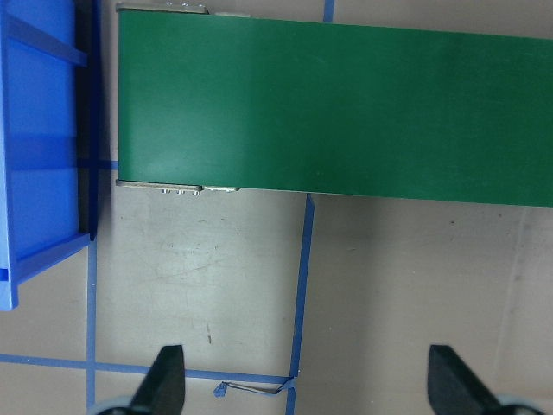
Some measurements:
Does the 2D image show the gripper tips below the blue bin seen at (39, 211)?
Yes.
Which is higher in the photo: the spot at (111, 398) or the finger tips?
The finger tips.
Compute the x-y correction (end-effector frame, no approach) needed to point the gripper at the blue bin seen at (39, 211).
9.1 inches left and 1.3 inches up.
